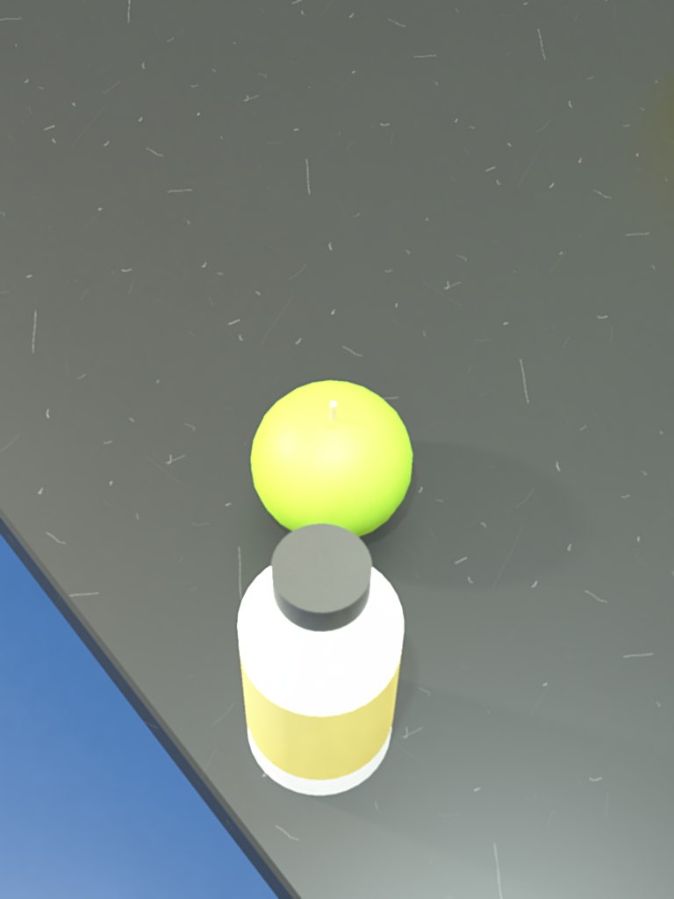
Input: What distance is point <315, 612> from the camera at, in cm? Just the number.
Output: 41
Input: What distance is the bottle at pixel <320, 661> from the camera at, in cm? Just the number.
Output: 43
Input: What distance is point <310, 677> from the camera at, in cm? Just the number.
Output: 43
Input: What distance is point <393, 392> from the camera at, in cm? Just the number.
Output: 60
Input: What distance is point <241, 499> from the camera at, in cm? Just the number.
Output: 57
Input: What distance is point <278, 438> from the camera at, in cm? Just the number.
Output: 53
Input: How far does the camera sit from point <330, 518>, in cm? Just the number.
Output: 53
